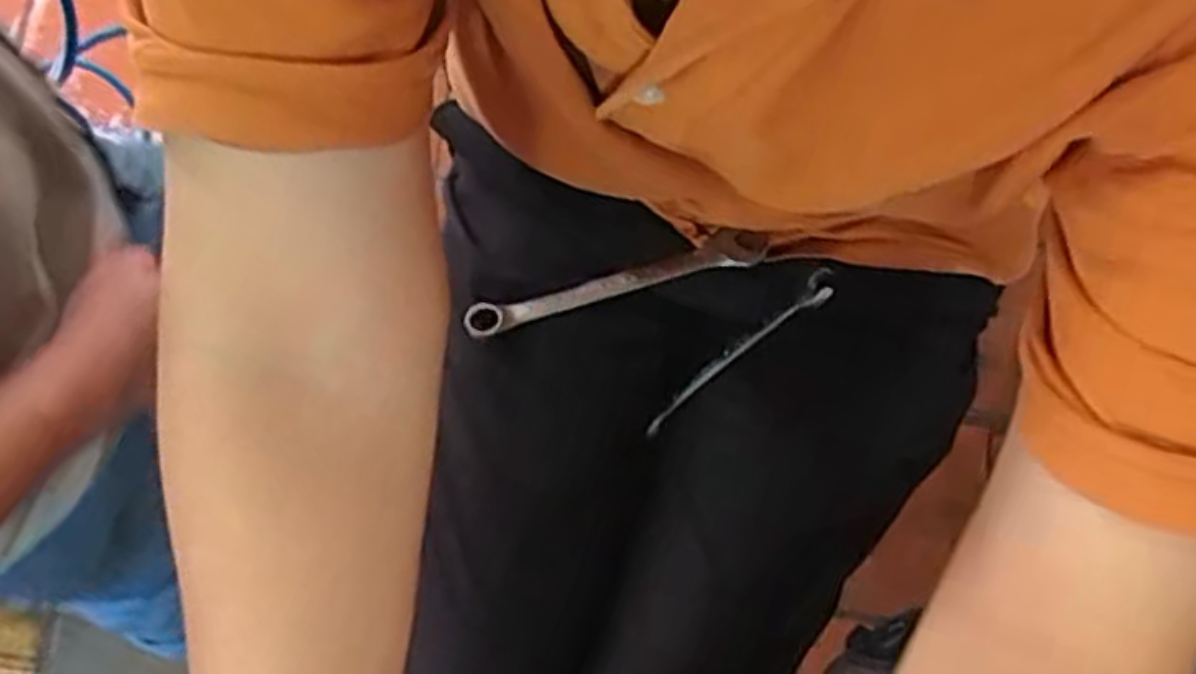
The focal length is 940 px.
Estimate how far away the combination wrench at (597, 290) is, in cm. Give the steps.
Opposite edges: (461, 323), (765, 240)
Real size across the view ≈ 18.2 cm
Size in pixels = sqrt((765 - 461)^2 + (323 - 240)^2) = 315 px
Distance from the camera = focal length * real size / size in pixels = 940 * 18.2 / 315 = 54.3 cm
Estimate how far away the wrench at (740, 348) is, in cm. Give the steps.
Opposite edges: (646, 436), (833, 275)
Real size across the view ≈ 14.6 cm
Size in pixels = sqrt((833 - 646)^2 + (436 - 275)^2) = 247 px
Distance from the camera = focal length * real size / size in pixels = 940 * 14.6 / 247 = 55.6 cm
